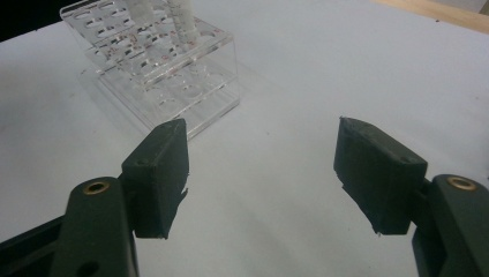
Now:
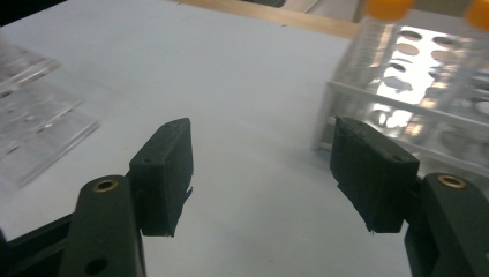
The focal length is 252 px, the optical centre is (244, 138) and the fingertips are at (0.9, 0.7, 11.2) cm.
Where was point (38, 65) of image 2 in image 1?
[214, 37]
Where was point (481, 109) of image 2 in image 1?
out of view
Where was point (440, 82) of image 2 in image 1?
out of view
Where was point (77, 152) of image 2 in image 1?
[220, 128]
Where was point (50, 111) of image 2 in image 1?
[205, 83]
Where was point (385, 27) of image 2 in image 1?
out of view
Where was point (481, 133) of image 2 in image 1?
out of view
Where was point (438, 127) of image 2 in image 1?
out of view
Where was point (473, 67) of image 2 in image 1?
out of view
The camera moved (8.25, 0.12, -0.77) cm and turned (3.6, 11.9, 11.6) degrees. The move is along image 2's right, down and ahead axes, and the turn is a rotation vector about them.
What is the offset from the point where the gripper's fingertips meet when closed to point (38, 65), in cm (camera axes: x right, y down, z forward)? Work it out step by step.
Same point in image 1: (214, 37)
Lens distortion: small
Without the rotation = (214, 37) rotated by (-3.6, -11.9, -11.6) degrees = (141, 64)
Parallax in x = 141 - 38 = 103 px
Pixels from centre = 141 - 244 = -103 px
Depth = (focal length * move right - pixels from centre * move ahead) / parallax = (252 * 8.25 - (-103) * (-0.77)) / 103 = (2079 - 79.31) / 103 = 1999.69 / 103 = 19.4 cm
Right of the camera ≈ -16.0 cm
Down from the camera ≈ -5.7 cm
From the fingertips = (right, down, depth) - fingertips = (-16.0, -5.7, 19.4) - (0.9, 0.7, 11.2) = (-16.9, -6.4, 8.2) cm
Between the fingers? no
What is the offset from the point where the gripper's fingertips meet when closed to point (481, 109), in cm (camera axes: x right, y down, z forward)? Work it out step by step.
Same point in image 1: out of view, so can't triangulate
Estimated depth ≈ 14.1 cm
Right of the camera ≈ 13.4 cm
Down from the camera ≈ -1.7 cm
From the fingertips = (right, down, depth) - fingertips = (13.4, -1.7, 14.1) - (0.9, 0.7, 11.2) = (12.5, -2.4, 2.9) cm
Between the fingers? no
